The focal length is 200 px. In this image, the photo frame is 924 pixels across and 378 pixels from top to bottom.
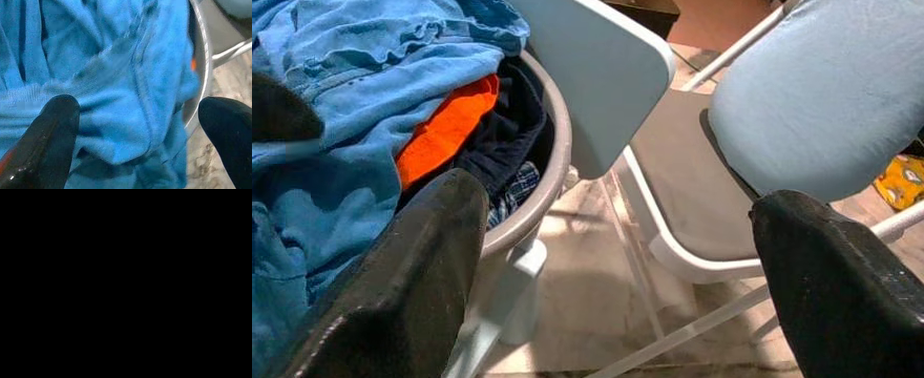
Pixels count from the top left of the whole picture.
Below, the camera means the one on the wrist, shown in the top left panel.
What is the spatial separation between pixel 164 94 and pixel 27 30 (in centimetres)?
10.5

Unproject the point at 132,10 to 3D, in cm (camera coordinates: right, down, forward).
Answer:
(0.5, -5.7, 13.7)

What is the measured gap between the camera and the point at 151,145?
0.410 ft

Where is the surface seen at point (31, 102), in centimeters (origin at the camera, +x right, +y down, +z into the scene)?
(-5.6, 0.5, 12.1)

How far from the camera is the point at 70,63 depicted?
0.493 feet

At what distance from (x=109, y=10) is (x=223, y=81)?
113.1 centimetres

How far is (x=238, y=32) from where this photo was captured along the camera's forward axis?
0.60m

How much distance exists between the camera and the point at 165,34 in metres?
0.14

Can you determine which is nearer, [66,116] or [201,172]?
[66,116]

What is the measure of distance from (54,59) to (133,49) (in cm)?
6.2

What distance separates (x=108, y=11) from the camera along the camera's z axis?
0.13 meters

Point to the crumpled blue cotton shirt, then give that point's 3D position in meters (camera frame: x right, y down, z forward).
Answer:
[118, 74], at (-0.005, -0.013, 0.131)

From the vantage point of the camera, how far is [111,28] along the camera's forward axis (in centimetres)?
13.9

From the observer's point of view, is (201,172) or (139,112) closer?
(139,112)

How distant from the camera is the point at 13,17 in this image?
0.442 ft

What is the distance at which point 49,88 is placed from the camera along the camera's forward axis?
0.13 m

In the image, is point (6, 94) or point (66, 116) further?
point (6, 94)
